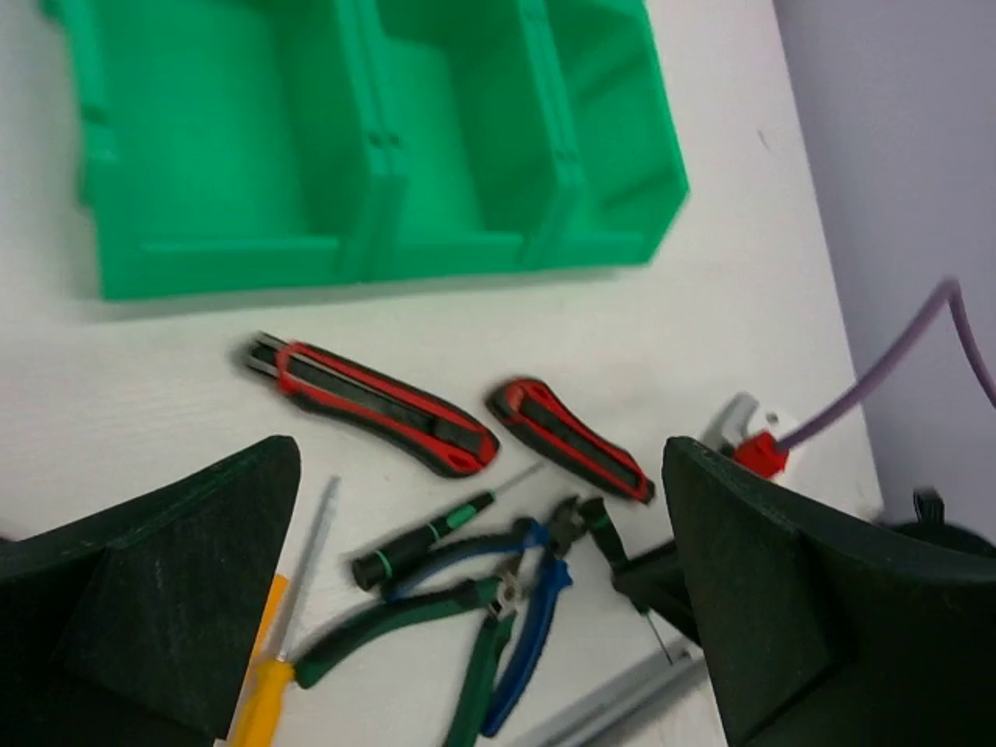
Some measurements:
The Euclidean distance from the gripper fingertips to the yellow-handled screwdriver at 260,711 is 0.21 m.
